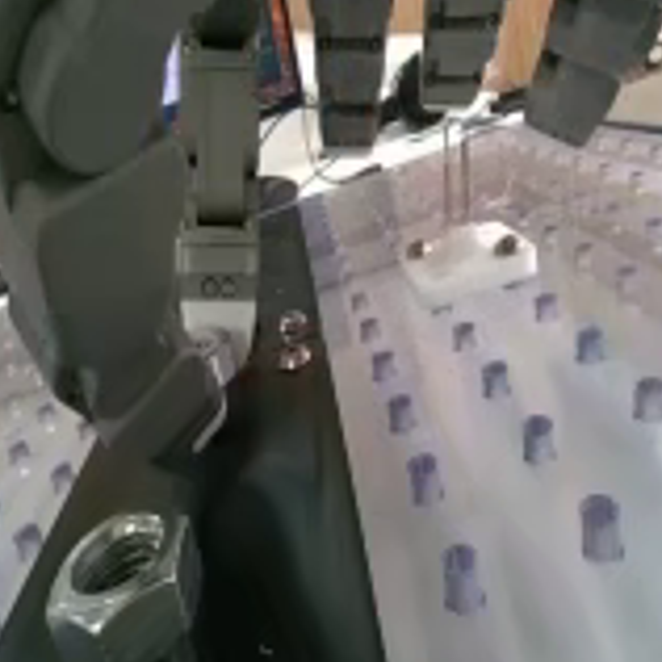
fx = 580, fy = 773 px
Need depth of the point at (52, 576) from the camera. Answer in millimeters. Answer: 112 millimeters
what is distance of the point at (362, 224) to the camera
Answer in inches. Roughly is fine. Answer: 12 inches
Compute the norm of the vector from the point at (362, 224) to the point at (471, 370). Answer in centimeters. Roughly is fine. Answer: 16 centimeters
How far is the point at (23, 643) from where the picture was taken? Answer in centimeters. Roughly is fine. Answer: 10 centimeters
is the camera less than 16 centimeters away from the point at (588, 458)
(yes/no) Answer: Yes
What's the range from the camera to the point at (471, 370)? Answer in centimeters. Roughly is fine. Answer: 15 centimeters
